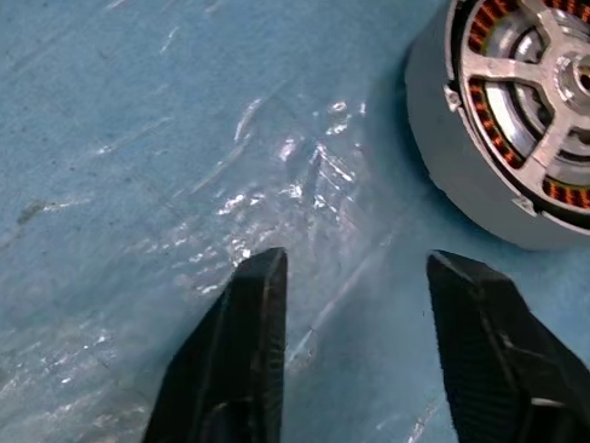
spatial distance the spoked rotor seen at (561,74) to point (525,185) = 37 millimetres
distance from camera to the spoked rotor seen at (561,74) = 135 millimetres
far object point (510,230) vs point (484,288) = point (510,230)
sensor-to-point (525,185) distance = 127 millimetres
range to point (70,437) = 112 millimetres
